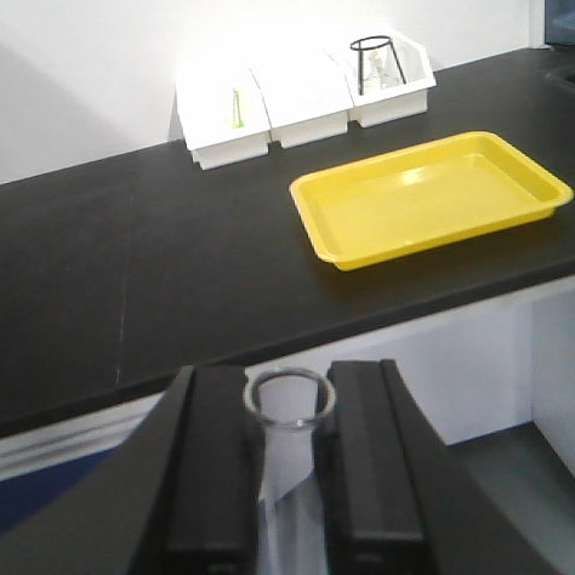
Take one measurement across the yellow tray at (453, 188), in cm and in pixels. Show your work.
Actual size: about 32.7 cm
Endpoints: (306, 228), (538, 165)
Size in the image = sqrt((538 - 306)^2 + (228 - 165)^2) = 240 px
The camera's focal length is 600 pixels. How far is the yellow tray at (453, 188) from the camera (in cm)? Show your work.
Depth = focal length * actual size / size in the image = 600 * 32.7 / 240 = 81.8 cm
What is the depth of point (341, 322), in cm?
68.2
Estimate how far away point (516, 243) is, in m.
0.741
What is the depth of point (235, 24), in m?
1.206
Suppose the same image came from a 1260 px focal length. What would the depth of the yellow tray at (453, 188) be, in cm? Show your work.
Depth = focal length * actual size / size in the image = 1260 * 32.7 / 240 = 171.7 cm
